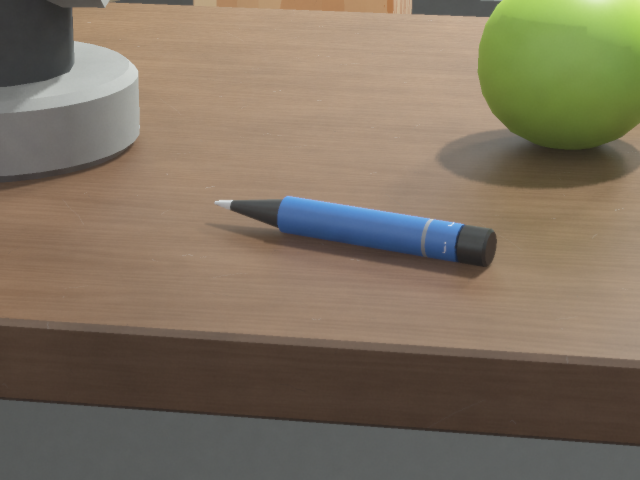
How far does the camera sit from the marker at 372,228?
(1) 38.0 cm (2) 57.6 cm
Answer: 2
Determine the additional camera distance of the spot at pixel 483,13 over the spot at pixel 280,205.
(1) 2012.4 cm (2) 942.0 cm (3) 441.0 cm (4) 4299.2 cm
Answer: 3
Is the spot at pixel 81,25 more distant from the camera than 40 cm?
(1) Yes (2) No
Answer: 1
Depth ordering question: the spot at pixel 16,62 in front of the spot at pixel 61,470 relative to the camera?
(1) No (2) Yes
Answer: 2
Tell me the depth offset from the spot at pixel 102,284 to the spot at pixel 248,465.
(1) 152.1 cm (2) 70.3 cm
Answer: 1
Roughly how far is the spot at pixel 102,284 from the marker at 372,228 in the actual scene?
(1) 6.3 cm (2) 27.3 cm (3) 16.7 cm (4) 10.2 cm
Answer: 4
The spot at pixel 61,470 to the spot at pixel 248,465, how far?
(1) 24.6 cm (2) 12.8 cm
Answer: 1
